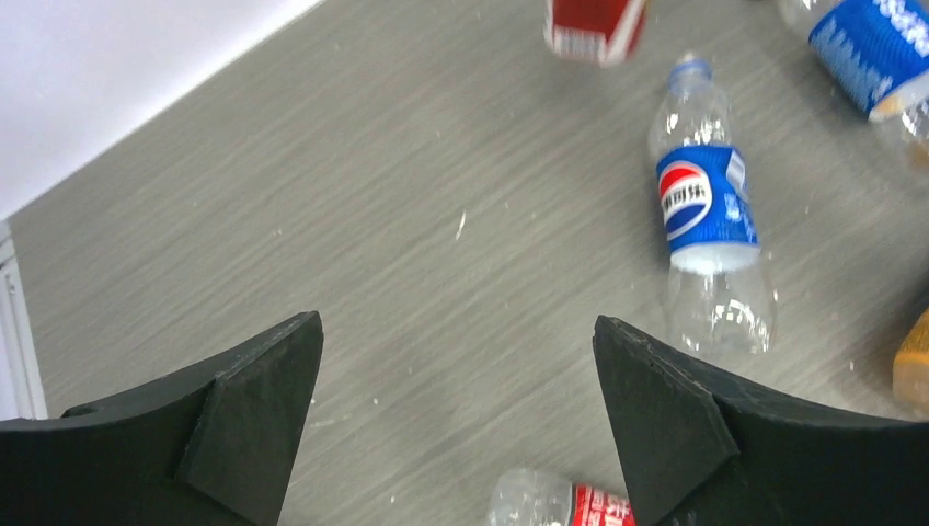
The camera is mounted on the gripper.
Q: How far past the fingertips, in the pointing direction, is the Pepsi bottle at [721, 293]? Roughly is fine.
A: 9cm from the fingertips.
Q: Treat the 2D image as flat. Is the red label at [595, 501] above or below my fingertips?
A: The red label at [595, 501] appears below the fingertips in the 2D image.
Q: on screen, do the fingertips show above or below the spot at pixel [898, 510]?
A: The fingertips appear above the spot at pixel [898, 510] in the photo.
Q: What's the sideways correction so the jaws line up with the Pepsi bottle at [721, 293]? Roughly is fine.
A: For the Pepsi bottle at [721, 293]: 16cm to the right.
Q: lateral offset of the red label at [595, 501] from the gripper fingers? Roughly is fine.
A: Something like 8cm to the right.
